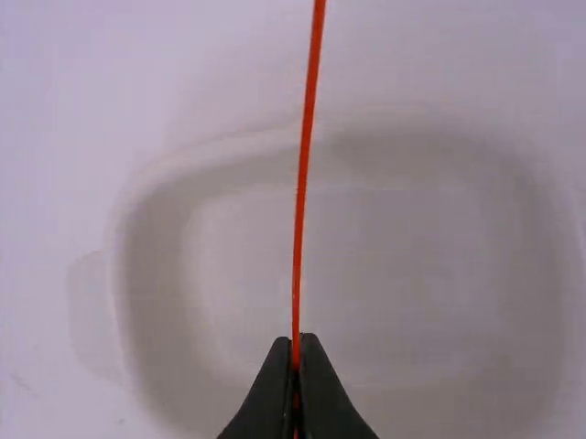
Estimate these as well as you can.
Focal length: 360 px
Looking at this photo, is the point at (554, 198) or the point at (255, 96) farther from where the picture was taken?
I'd go with the point at (255, 96).

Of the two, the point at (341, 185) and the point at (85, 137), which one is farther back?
The point at (85, 137), it's more distant.

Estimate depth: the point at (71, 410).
That's 8.8 inches.

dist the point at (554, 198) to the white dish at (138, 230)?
Somewhere around 7.1 inches.

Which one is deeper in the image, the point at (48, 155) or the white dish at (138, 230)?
The point at (48, 155) is farther.

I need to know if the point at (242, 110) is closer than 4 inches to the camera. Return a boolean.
false

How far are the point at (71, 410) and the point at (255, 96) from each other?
Best guess: 8.7 inches.

